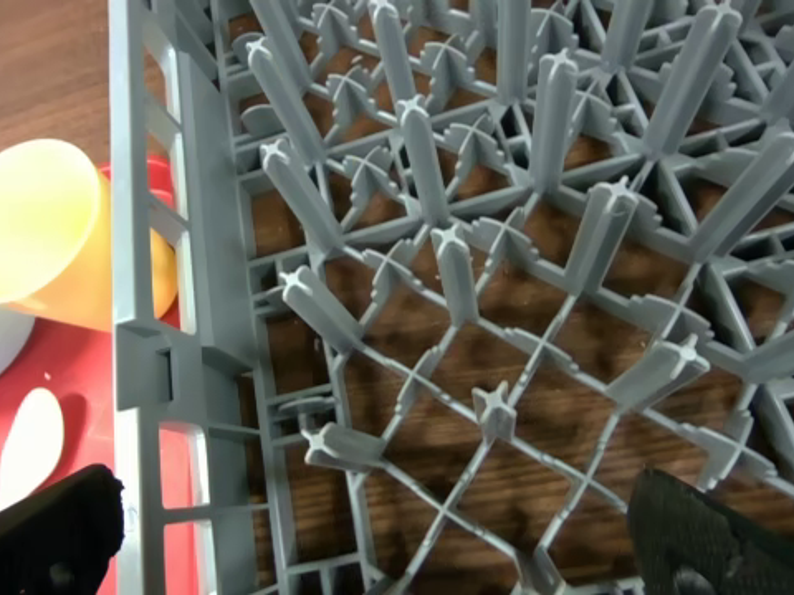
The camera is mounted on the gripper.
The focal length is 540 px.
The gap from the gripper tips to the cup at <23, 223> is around 0.240 meters.
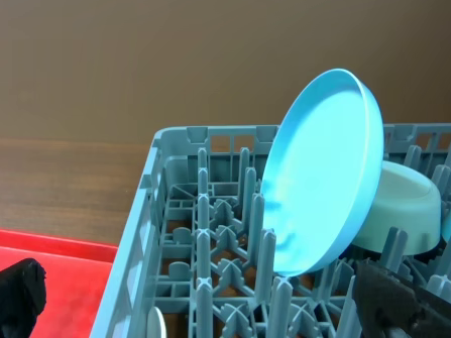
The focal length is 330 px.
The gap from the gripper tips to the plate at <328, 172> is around 0.236 meters.
